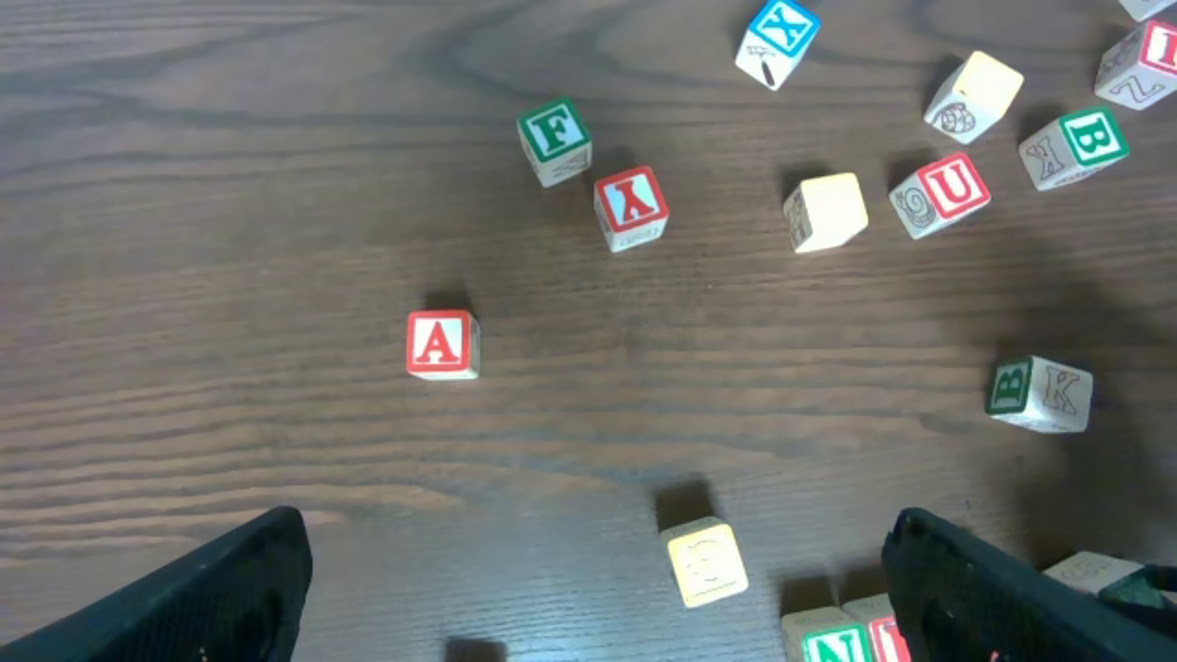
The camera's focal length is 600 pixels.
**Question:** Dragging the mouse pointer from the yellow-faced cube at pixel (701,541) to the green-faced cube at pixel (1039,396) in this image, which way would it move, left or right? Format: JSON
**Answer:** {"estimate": "right"}

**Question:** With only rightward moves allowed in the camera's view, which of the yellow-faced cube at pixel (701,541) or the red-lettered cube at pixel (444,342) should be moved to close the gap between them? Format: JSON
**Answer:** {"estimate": "the red-lettered cube"}

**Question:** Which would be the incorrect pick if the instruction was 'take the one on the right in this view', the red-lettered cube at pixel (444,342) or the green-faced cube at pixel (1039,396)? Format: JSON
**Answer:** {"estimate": "the red-lettered cube"}

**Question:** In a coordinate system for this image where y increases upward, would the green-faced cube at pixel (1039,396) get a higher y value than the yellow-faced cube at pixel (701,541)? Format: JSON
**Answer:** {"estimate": "yes"}

